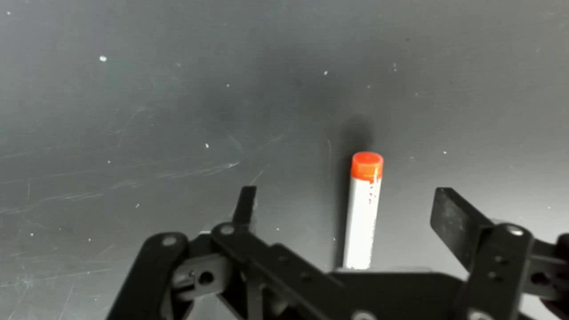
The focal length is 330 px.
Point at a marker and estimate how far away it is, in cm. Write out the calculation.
Location: (365, 213)
Opposite edges: (347, 209), (377, 212)
Size in the image = sqrt((377 - 347)**2 + (212 - 209)**2) = 30 px
Actual size ~ 1.7 cm
Depth = focal length * actual size / size in the image = 330 * 1.7 / 30 = 18.7 cm
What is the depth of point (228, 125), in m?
0.164
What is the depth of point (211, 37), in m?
0.144
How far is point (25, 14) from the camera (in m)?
0.131
